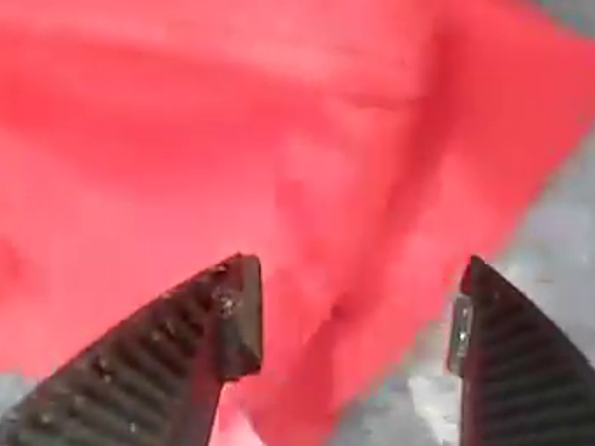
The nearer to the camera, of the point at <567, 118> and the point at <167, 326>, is the point at <167, 326>.
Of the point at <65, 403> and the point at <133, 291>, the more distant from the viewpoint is the point at <133, 291>.
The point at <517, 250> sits 17.6 cm from the camera.
